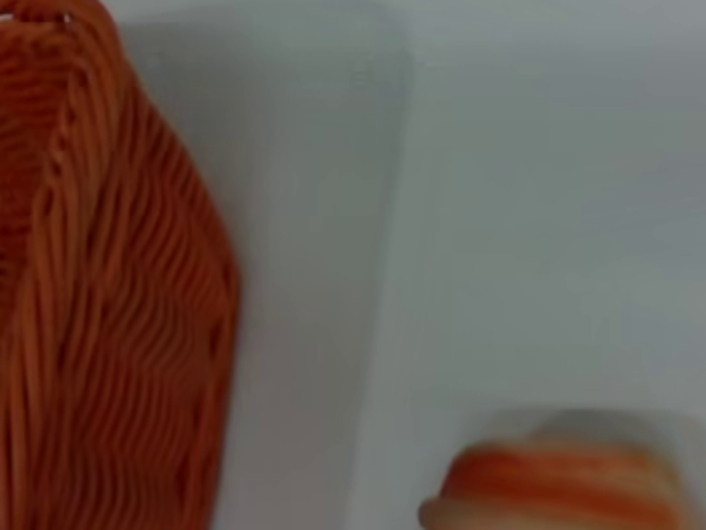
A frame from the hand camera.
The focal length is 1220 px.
1. For this image, determine the depth of the spot at (71,45). In cm, please.
about 26.6 cm
2. The spot at (351,265) vs the spot at (63,123): is the first one farther from the camera?
yes
3. Distance between the spot at (702,480) and the table located at (644,87) please
In cm, please.
about 9.3 cm
